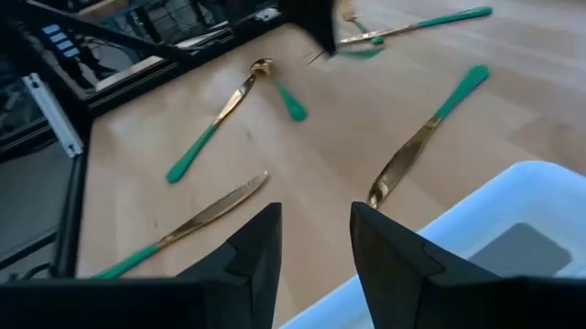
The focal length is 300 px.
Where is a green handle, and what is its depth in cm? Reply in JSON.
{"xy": [179, 168], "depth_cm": 37.4}
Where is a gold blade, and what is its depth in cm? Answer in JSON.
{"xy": [224, 205], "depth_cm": 31.1}
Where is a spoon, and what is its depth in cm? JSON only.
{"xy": [263, 67], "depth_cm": 48.7}
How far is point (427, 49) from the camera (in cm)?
40.3
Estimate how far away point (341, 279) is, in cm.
22.5
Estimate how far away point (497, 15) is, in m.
0.410
